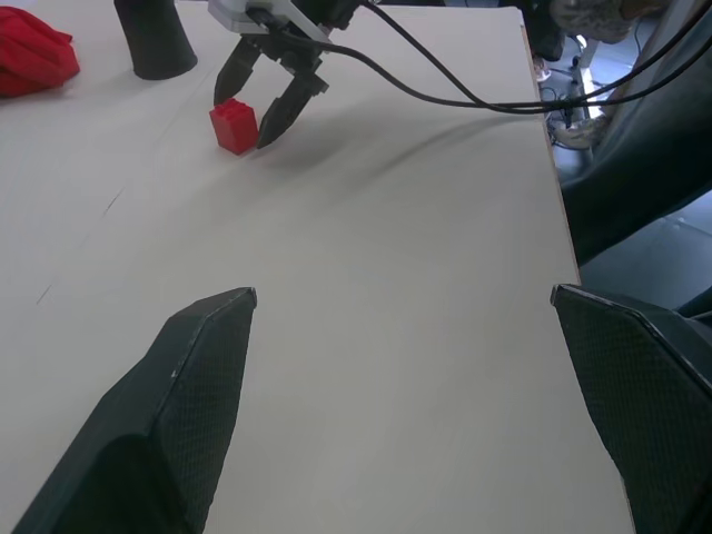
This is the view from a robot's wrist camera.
From the spot at pixel (180, 70), how far is the spot at pixel (660, 366) (mm)?
About 598 mm

From the spot at pixel (19, 31), how far is the spot at pixel (221, 131) (mm)?
About 303 mm

From the spot at pixel (42, 315), how far is the spot at pixel (46, 310) (mm)?
About 4 mm

Which one is less deep in the scene, the spot at pixel (180, 70) or the spot at pixel (46, 310)?
The spot at pixel (46, 310)

Farther one, the spot at pixel (660, 366) or the spot at pixel (42, 315)?
The spot at pixel (42, 315)

